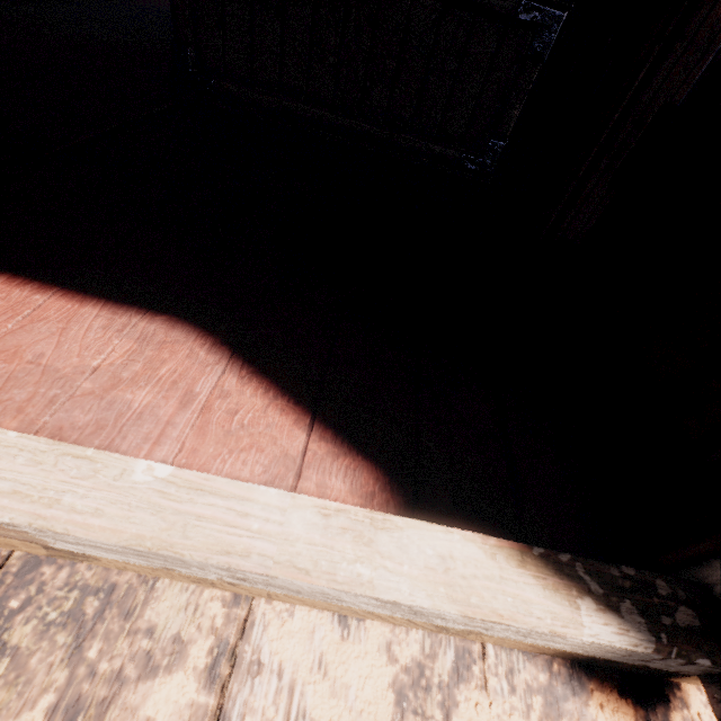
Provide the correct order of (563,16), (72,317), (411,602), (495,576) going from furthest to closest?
(563,16) → (72,317) → (495,576) → (411,602)

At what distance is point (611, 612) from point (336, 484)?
0.50 m

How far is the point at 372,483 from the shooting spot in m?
0.75

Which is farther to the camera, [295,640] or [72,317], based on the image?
[72,317]

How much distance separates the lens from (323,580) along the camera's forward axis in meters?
0.54

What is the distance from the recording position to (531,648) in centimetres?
69

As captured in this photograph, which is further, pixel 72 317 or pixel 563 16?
pixel 563 16

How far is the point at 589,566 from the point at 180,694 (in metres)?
0.70

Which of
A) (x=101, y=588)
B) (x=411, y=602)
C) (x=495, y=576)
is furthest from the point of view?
(x=101, y=588)

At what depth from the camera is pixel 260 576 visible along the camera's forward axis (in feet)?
1.77

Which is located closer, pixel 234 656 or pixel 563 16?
pixel 234 656

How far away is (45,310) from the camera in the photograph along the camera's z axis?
0.87m

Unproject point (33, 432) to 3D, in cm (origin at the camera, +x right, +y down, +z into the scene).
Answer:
(-61, 13, 67)

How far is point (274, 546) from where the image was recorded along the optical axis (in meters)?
0.54

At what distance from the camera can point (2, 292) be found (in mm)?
883

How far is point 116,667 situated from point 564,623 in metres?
0.70

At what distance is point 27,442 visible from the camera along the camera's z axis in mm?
570

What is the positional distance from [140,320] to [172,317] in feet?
0.25

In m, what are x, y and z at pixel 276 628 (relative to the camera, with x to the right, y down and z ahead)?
(-0.15, 0.47, 0.64)

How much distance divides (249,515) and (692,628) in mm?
753

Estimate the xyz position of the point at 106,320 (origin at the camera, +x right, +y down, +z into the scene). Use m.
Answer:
(-0.63, -0.10, 0.89)

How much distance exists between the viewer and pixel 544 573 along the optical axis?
61 cm

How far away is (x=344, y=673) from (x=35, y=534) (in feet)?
1.77
